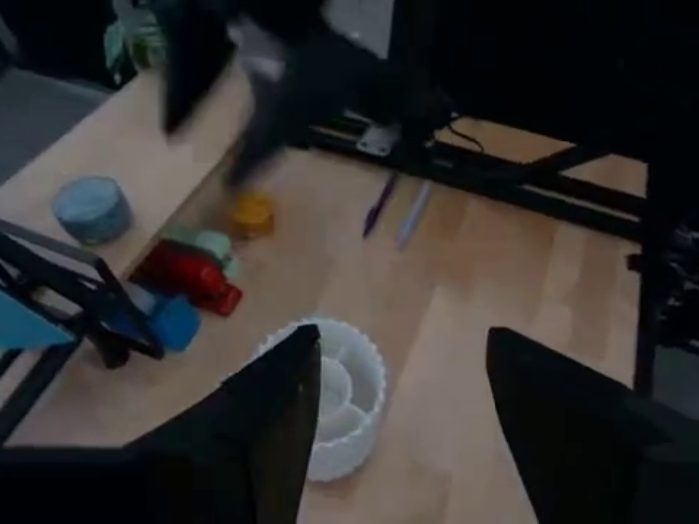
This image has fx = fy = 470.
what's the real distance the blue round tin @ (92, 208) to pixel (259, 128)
26.8 cm
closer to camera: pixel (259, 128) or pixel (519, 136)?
pixel (259, 128)
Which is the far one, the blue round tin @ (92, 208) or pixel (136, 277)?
pixel (136, 277)
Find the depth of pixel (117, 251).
46.2 cm
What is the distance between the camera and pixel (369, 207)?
70.2 cm
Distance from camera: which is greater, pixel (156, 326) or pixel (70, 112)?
pixel (70, 112)
